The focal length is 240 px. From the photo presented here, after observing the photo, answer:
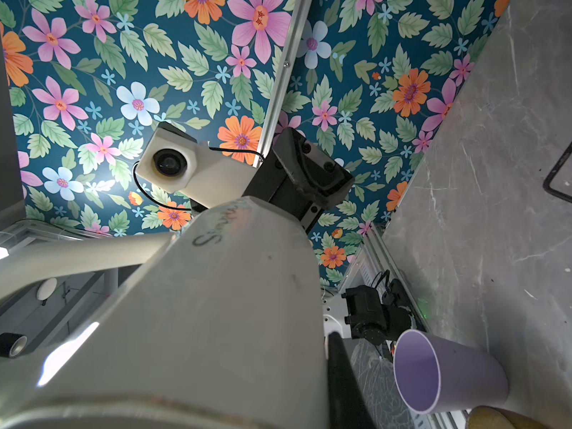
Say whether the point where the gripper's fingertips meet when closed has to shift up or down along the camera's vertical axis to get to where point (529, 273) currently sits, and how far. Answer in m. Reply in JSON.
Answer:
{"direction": "down", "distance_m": 0.028}

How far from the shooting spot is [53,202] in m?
0.729

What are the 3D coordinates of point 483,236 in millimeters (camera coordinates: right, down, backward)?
(333, 36, -368)

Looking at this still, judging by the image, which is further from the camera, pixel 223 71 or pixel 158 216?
pixel 158 216

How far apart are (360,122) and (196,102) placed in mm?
406

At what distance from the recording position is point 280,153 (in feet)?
0.553

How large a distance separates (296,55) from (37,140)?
64.8 centimetres

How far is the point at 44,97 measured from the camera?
607 mm

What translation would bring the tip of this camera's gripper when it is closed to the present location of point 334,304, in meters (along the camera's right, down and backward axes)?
(0.084, 0.112, -0.359)

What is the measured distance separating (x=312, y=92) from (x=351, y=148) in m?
0.172

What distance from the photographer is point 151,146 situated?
0.602 feet

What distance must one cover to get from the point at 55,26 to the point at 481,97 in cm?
87.0

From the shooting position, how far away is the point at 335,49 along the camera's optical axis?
1.750 ft

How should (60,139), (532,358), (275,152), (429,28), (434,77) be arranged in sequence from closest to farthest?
(275,152) → (532,358) → (429,28) → (434,77) → (60,139)

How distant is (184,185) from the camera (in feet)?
0.656

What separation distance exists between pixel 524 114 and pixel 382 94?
0.302 metres

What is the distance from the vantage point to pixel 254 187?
0.200 metres

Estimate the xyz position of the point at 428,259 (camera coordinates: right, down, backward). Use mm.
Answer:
(301, 87, -474)

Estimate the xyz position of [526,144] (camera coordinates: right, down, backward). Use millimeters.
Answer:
(377, -103, -330)

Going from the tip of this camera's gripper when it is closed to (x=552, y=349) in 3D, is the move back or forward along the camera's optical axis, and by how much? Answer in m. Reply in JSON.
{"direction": "forward", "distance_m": 0.158}

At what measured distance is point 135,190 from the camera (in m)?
0.707

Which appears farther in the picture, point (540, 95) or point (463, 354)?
point (540, 95)

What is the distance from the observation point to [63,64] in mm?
573

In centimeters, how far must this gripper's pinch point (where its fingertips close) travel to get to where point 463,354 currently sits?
31.7

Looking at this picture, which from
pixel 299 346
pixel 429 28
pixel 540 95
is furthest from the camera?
pixel 429 28

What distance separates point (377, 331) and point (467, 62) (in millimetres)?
620

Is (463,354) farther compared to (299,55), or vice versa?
(299,55)
